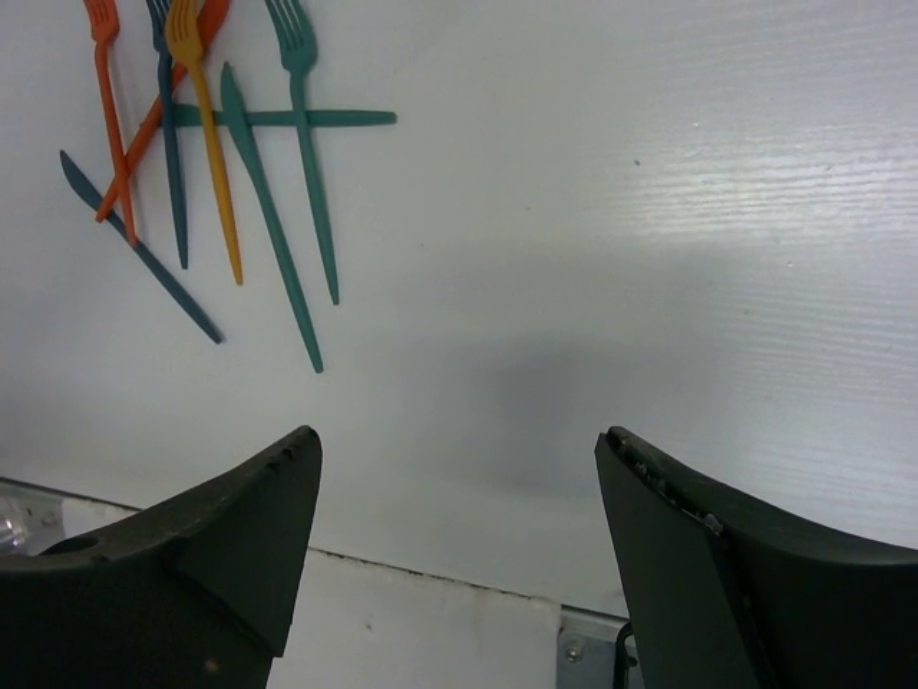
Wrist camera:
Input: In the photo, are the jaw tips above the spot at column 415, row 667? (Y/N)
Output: Y
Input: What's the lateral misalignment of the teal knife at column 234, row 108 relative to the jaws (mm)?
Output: 132 to the left
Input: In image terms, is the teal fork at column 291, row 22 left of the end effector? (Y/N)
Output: Y
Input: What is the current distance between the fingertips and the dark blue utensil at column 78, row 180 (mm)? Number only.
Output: 390
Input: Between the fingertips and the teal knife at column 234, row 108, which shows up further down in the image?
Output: the fingertips
